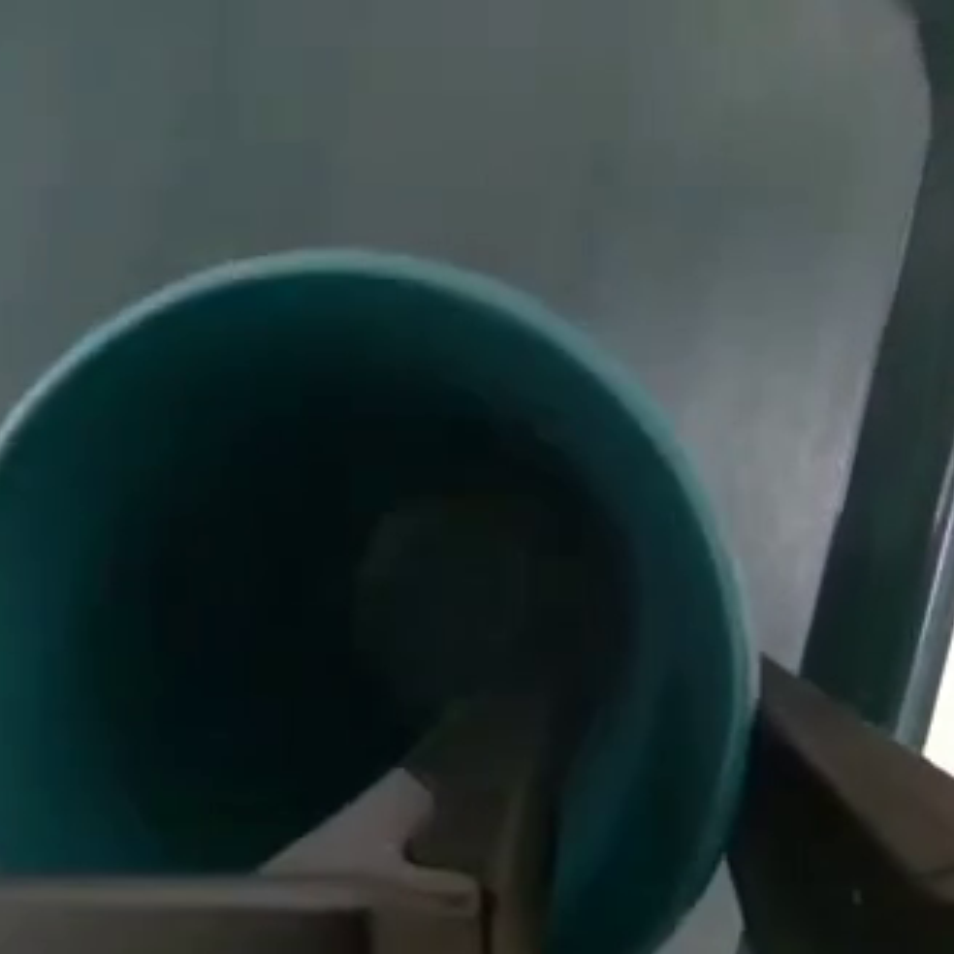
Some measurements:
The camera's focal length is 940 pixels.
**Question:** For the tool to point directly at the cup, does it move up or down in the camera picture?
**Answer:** up

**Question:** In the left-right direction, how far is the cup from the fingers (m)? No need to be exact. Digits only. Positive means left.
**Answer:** 0.04

